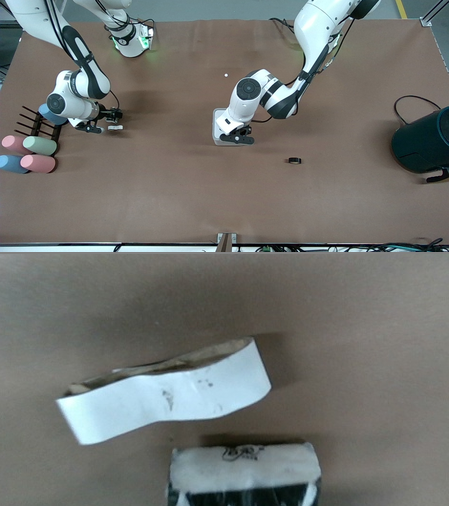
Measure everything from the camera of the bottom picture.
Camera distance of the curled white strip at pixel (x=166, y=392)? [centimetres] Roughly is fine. The distance from the camera to the curled white strip at pixel (x=166, y=392) is 12 centimeters.
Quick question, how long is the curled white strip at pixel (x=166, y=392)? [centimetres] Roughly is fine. End to end, the curled white strip at pixel (x=166, y=392) spans about 7 centimeters.
